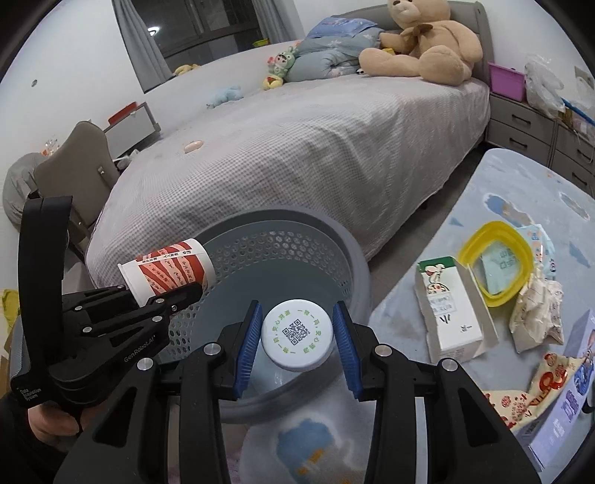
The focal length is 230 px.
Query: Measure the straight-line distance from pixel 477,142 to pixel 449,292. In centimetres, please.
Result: I get 124.7 cm.
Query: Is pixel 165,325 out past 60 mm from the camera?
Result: yes
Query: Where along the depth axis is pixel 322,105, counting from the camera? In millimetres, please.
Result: Maybe 471 mm.
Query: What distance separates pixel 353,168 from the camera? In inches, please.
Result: Around 17.9 in.
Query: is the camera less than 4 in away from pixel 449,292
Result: no
